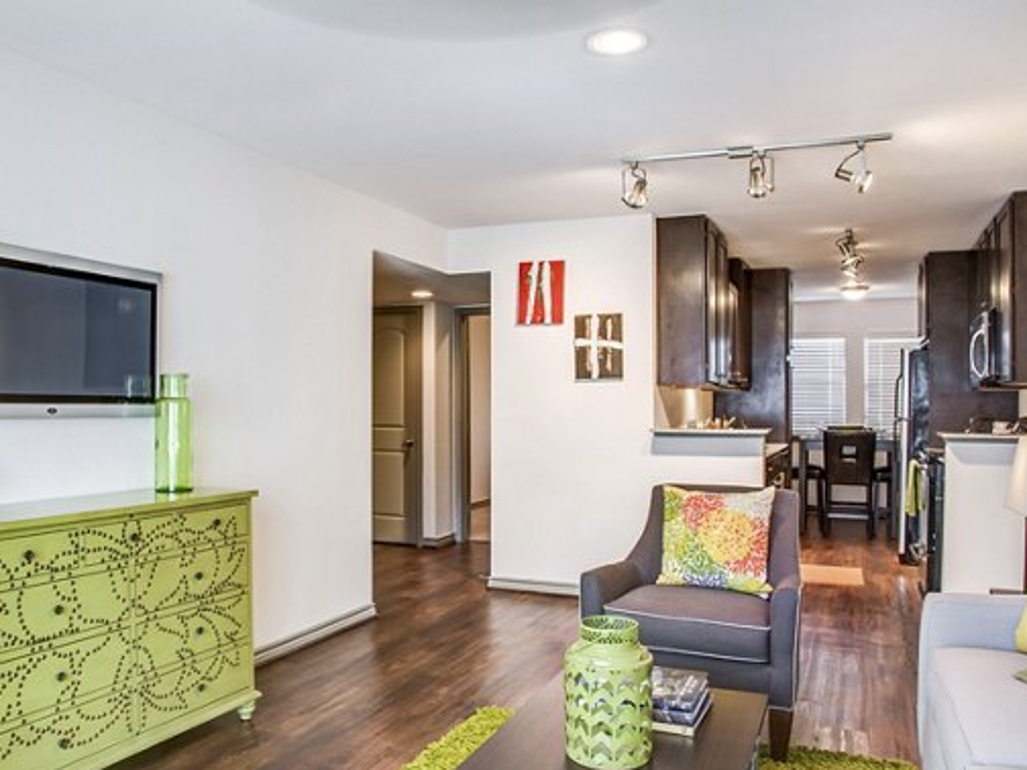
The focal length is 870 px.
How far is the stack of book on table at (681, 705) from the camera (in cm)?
218.8
